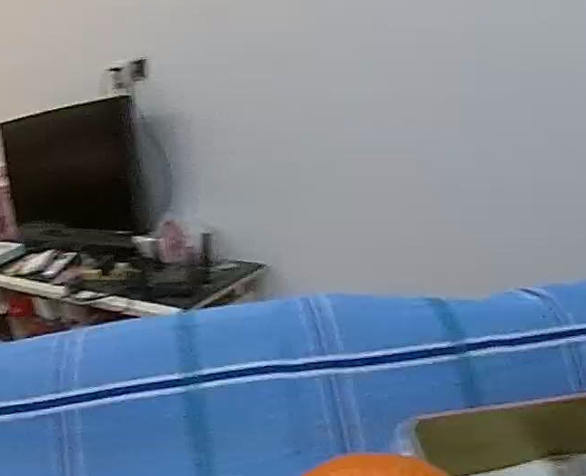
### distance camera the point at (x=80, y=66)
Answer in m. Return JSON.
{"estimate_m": 1.87}

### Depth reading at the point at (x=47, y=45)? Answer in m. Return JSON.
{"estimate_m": 1.94}

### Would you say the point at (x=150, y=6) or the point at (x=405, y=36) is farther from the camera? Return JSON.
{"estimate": "point at (x=150, y=6)"}

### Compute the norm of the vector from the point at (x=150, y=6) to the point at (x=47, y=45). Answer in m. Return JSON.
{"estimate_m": 0.58}

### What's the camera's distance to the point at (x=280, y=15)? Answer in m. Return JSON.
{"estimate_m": 1.42}

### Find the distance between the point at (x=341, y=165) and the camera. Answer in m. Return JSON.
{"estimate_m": 1.44}

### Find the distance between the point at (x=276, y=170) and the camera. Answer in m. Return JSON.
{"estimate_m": 1.54}

